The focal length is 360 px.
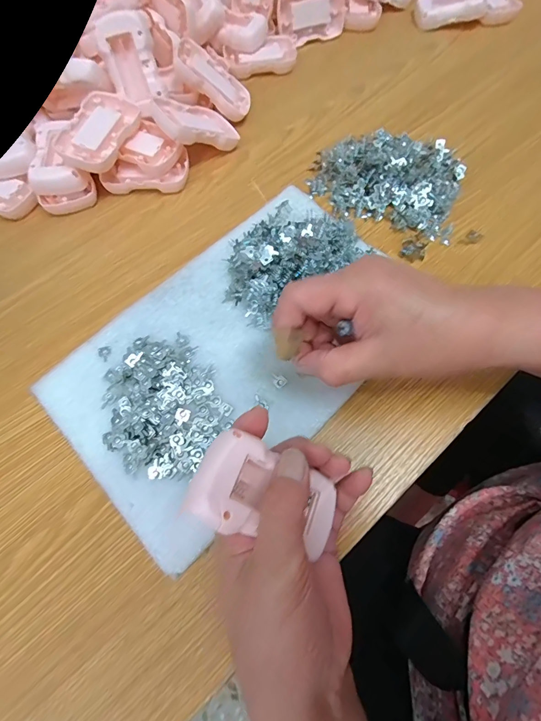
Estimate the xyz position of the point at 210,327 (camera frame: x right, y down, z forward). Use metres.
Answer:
(-0.051, -0.028, 0.308)

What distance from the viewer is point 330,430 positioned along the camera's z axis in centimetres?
28.1

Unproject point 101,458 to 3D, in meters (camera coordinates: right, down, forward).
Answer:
(-0.125, 0.072, 0.266)

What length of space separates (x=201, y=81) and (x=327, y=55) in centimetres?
21.2

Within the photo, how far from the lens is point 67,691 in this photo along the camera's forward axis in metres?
0.226

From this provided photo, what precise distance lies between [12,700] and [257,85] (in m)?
0.617

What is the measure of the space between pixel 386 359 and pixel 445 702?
25.7cm

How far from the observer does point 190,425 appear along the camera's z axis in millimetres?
273

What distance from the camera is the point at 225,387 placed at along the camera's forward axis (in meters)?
0.287

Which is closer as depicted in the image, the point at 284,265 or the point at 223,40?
the point at 284,265

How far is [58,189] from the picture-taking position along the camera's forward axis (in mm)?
357

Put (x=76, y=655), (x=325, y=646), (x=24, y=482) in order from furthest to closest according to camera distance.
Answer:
(x=24, y=482) > (x=76, y=655) > (x=325, y=646)

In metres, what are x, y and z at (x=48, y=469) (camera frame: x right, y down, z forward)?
(-0.169, 0.083, 0.275)

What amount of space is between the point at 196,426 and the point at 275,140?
13.45 inches

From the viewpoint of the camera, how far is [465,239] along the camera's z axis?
0.354 m

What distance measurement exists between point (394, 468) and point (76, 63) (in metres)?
0.478

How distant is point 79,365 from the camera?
0.973ft

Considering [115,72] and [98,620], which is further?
[115,72]

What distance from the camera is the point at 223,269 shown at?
0.327 meters

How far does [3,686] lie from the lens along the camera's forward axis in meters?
0.228

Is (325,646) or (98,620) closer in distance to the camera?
(325,646)

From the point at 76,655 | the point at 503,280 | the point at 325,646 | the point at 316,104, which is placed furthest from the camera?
the point at 316,104

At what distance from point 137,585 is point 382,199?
39.1cm
